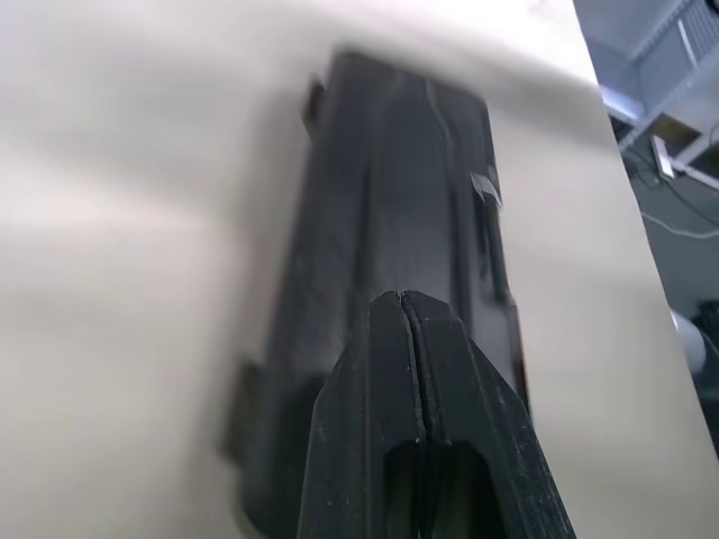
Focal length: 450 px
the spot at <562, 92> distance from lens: 31.1 centimeters
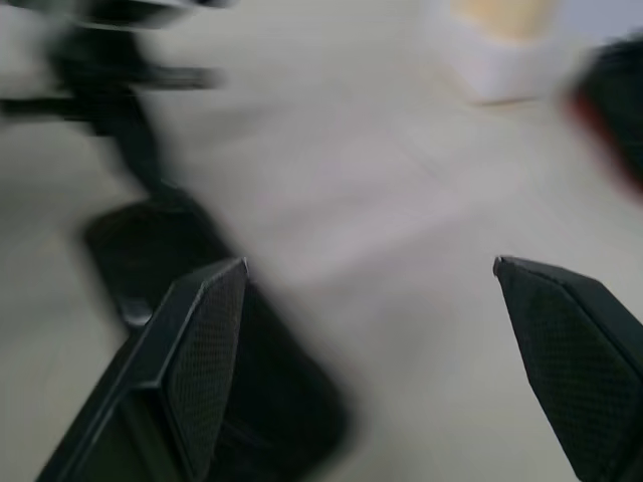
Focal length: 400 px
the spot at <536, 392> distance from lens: 8.3 centimeters
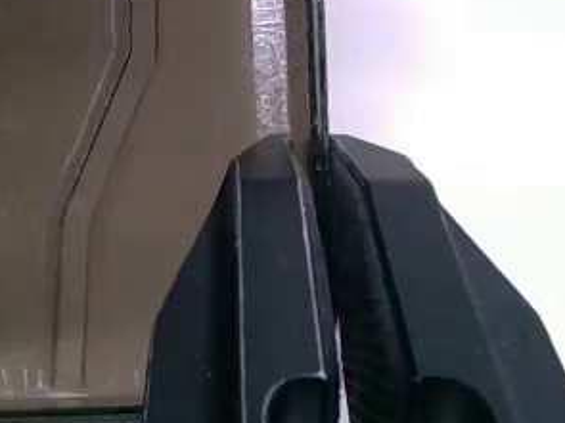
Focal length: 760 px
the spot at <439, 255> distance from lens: 7.2 centimeters
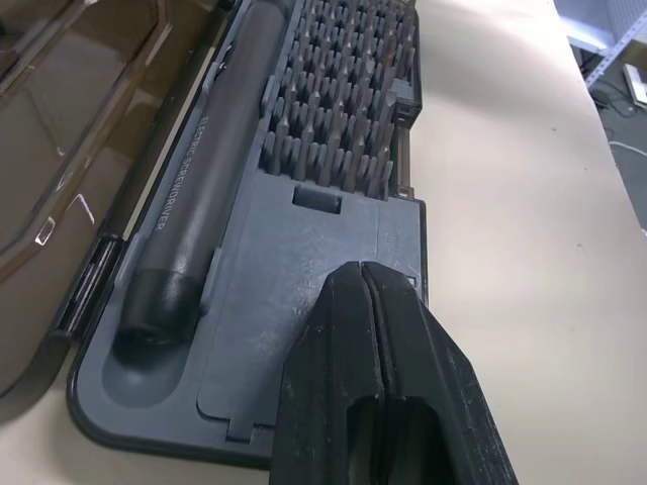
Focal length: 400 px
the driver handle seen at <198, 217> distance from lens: 10.0 centimeters
